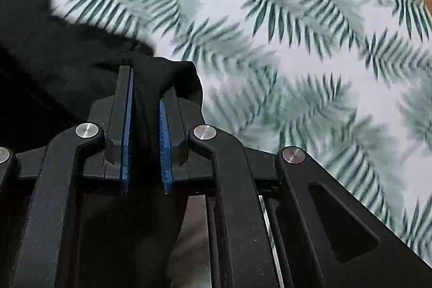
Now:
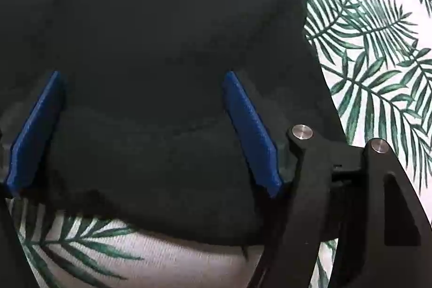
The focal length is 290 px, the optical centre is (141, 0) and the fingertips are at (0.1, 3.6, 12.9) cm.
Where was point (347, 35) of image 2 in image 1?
[260, 139]
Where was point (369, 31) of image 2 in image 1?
[290, 126]
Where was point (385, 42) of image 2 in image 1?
[310, 131]
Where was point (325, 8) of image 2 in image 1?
[238, 112]
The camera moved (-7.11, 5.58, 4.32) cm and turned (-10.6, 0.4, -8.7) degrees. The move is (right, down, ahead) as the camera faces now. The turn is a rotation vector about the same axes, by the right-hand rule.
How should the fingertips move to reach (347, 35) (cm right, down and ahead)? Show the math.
Match in image 1: (260, 139)
Lens distortion: too large to triangulate
Depth ≈ 17.0 cm
Right of the camera ≈ 14.9 cm
Down from the camera ≈ 2.5 cm
From the fingertips = (right, down, depth) - fingertips = (14.9, 2.5, 17.0) - (0.1, 3.6, 12.9) = (14.8, -1.1, 4.1) cm
Between the fingers? no
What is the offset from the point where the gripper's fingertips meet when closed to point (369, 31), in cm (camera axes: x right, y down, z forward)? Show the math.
Match in image 1: (290, 126)
Lens distortion: too large to triangulate
Depth ≈ 17.1 cm
Right of the camera ≈ 17.6 cm
Down from the camera ≈ 2.4 cm
From the fingertips = (right, down, depth) - fingertips = (17.6, 2.4, 17.1) - (0.1, 3.6, 12.9) = (17.5, -1.2, 4.2) cm
Between the fingers? no
